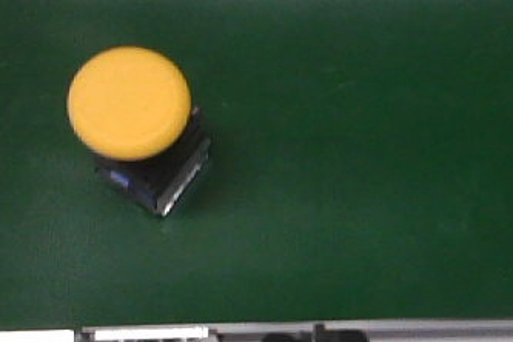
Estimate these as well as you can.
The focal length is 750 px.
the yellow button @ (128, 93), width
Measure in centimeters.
~3.9 centimeters
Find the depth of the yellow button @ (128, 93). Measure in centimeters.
~24.7 centimeters
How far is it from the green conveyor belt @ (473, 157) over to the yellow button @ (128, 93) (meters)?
~0.149 meters
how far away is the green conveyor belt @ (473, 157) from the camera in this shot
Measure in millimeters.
~320 millimeters
